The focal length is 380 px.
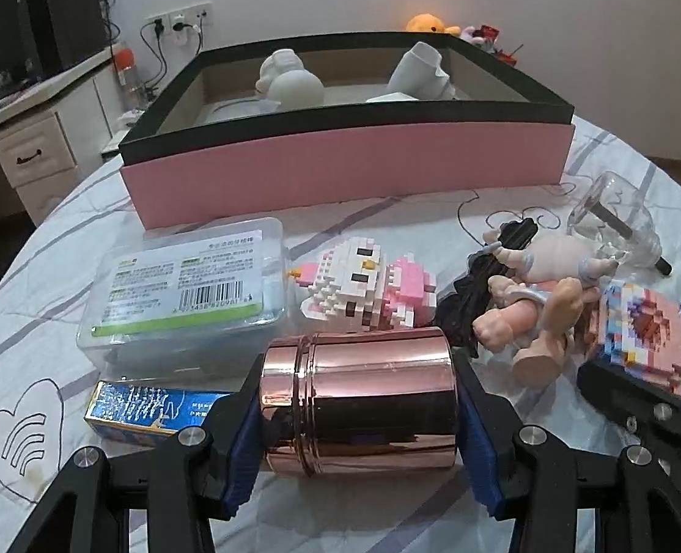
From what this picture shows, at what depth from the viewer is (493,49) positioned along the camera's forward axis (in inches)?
43.69

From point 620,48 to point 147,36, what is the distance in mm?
1981

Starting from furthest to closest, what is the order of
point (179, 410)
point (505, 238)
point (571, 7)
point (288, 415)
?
1. point (571, 7)
2. point (505, 238)
3. point (179, 410)
4. point (288, 415)

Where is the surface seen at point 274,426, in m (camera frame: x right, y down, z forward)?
(-0.017, 0.037, 0.088)

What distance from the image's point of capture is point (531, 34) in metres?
1.120

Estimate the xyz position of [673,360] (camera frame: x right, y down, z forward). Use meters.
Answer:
(0.125, 0.033, 0.098)

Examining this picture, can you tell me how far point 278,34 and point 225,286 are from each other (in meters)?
1.298

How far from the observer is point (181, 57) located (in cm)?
109.7

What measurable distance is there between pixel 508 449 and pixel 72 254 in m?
0.242

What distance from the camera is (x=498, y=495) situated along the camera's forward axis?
0.200 feet

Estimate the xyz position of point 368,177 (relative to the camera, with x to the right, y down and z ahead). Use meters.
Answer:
(0.015, -0.055, 0.203)

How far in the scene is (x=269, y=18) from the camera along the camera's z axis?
105.5cm

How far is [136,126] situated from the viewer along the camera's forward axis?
18.9 centimetres

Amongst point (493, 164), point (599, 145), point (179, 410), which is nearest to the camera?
point (179, 410)

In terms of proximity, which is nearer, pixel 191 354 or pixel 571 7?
pixel 191 354

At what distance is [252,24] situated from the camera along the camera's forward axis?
106.1cm

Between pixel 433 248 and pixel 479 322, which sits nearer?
pixel 479 322

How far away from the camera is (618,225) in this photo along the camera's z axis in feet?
0.524

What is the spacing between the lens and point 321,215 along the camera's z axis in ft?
0.668

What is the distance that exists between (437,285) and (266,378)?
0.097 metres

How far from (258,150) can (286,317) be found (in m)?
0.100

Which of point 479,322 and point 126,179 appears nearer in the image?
point 479,322

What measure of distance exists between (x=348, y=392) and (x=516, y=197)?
6.93 inches
